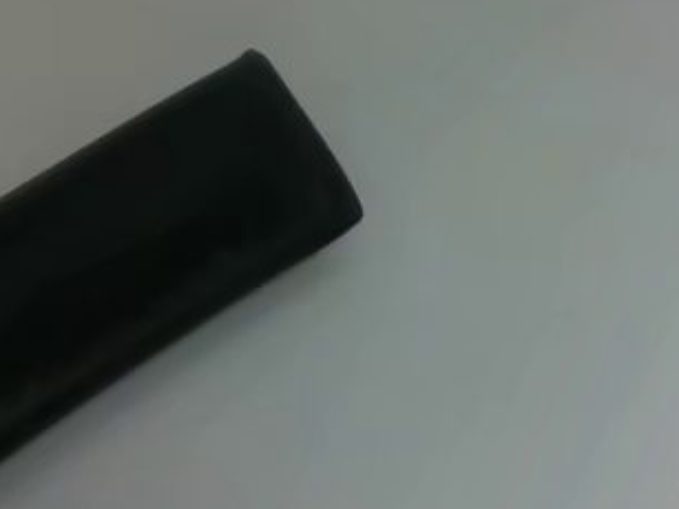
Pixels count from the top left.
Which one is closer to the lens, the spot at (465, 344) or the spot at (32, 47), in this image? The spot at (465, 344)
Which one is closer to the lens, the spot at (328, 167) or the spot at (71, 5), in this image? The spot at (328, 167)
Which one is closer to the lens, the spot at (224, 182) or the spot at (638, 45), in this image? The spot at (224, 182)
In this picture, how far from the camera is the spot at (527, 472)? Around 40.2 centimetres
